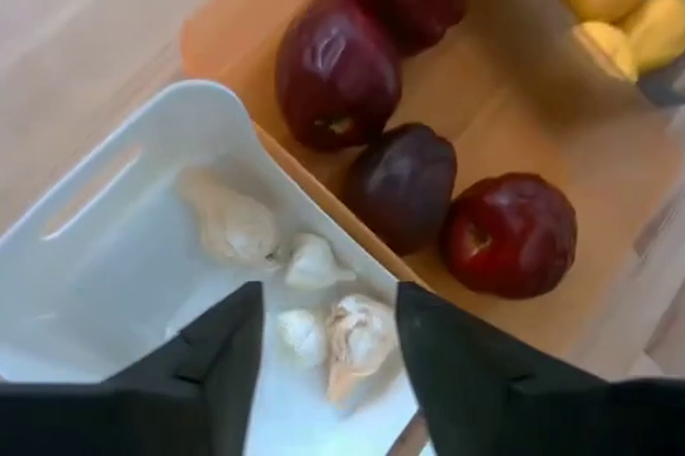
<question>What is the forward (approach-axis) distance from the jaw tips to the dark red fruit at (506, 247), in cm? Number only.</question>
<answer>10.7</answer>
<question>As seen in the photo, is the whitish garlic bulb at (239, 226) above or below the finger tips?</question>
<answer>above</answer>
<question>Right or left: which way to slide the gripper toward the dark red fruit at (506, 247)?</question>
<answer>right</answer>
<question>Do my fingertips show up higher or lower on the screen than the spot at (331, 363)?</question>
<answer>higher</answer>
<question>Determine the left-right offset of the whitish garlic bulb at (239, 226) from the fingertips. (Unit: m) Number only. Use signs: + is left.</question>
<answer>0.040</answer>
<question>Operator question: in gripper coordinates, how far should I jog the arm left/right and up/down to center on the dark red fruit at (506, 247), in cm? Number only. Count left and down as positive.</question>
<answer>(-10.2, 2.7)</answer>
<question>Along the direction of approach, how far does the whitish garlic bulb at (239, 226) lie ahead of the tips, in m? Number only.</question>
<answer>0.104</answer>
